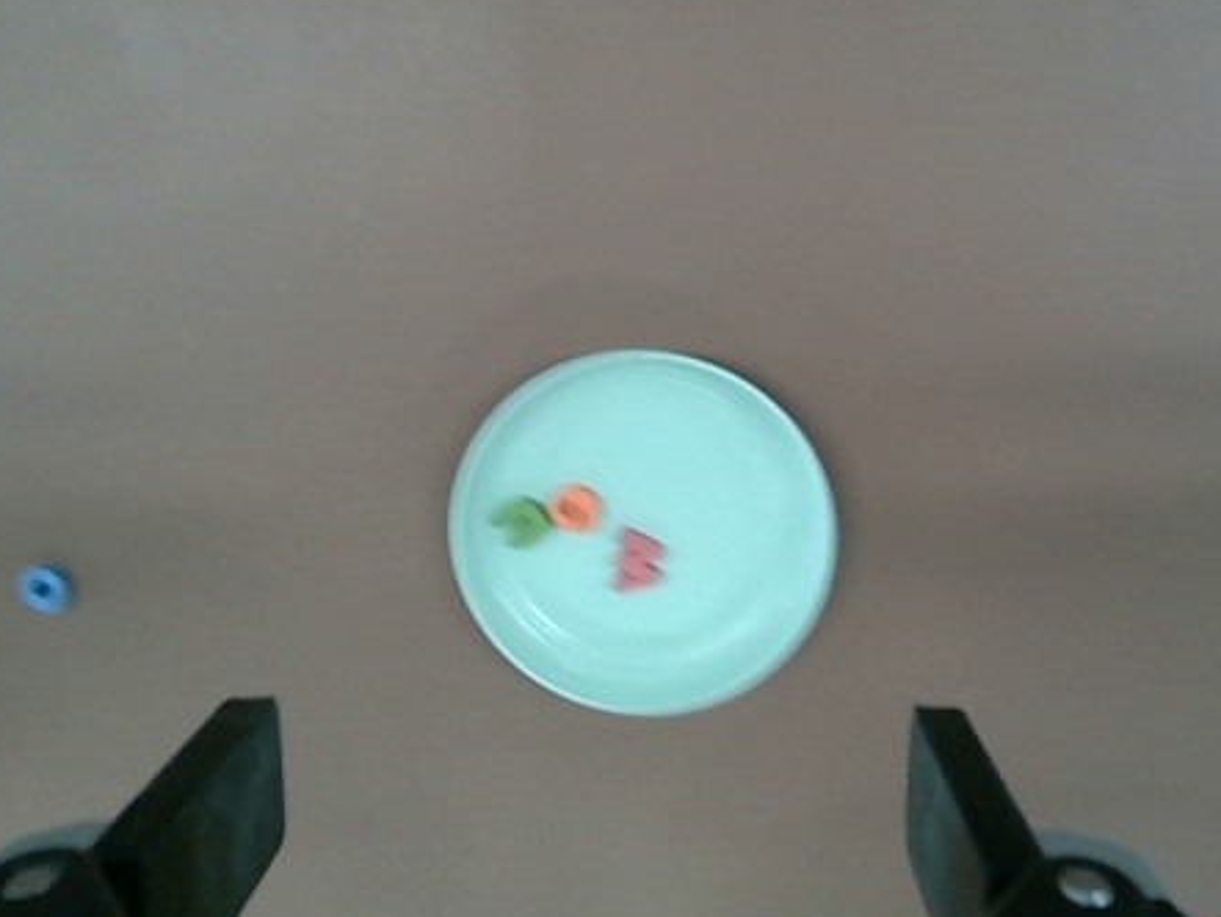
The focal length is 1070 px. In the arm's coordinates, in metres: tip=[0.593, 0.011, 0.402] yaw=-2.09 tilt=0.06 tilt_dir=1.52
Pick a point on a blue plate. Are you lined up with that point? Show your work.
Blue plate: at (653, 611)
Where the gripper would land: (684, 352)
Error right in the image ≈ -0.019 m
Error up in the image ≈ -0.147 m
Image right, in the arm's axes = (cos(yaw), sin(yaw)) = (cos(-2.09), sin(-2.09)) = (-0.496, -0.868)
Image up, in the arm's axes = (-sin(yaw), cos(yaw)) = (0.868, -0.496)
Move = error right · image right + error up · image up = -0.019 · (-0.496, -0.868) + (-0.147) · (0.868, -0.496) = (-0.118, 0.089) m
New position = tip + move = (0.593, 0.011) + (-0.118, 0.089) = (0.475, 0.100) m
Distance to move = √((-0.118)² + 0.089²) = 0.148 m
Lined up (within 0.02 m)? 0.148 ≥ 0.02, so no
